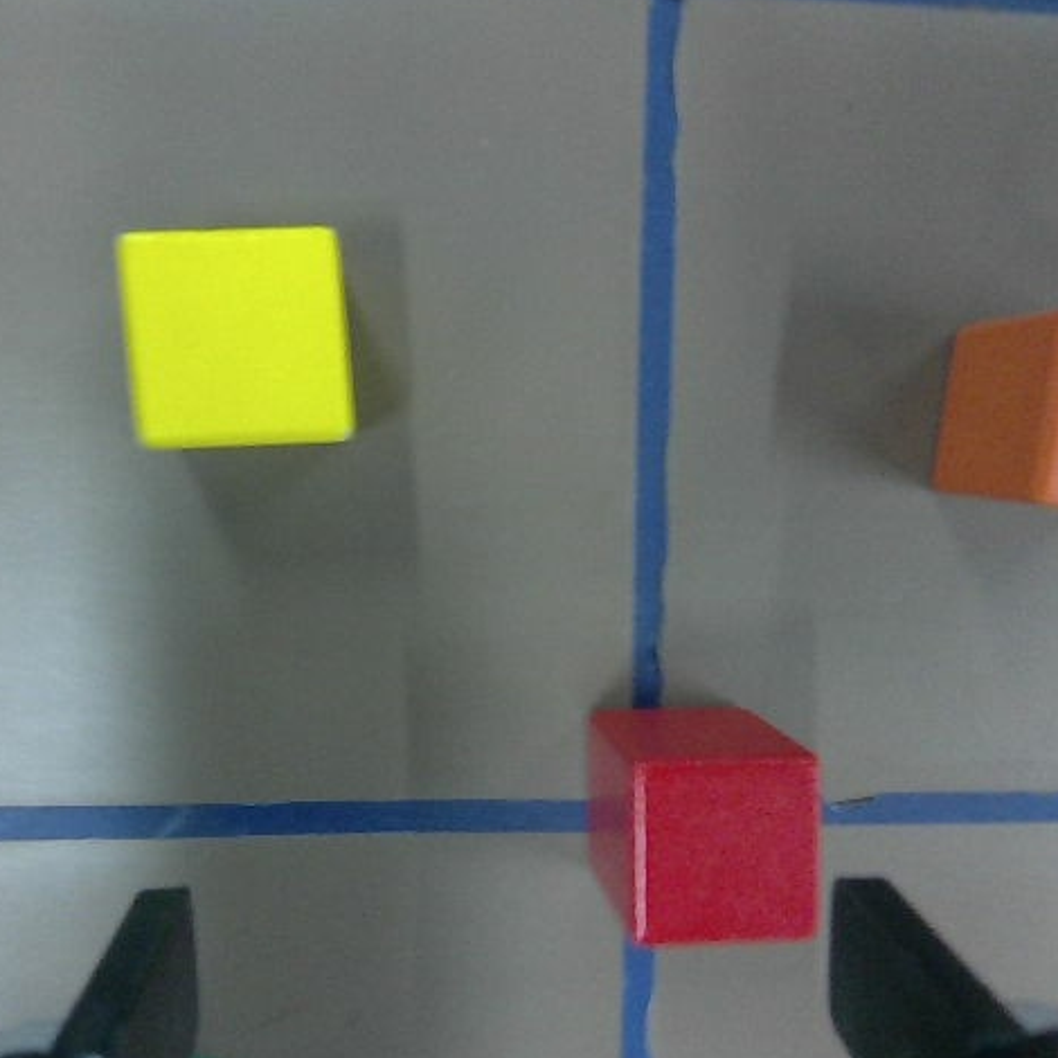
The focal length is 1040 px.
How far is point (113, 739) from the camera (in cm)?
29.3
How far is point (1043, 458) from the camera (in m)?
0.26
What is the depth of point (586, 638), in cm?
30.0
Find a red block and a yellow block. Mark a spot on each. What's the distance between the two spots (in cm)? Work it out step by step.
Red block: at (703, 795), depth ≈ 25.6 cm
Yellow block: at (239, 356), depth ≈ 23.8 cm
Difference in the image plane ≈ 15.2 cm
Depth difference = 25.6 − 23.8 = 1.8 cm
Total distance = √(difference in the image plane² + depth difference²) = √(15.2² + 1.8²) = 15.3 cm
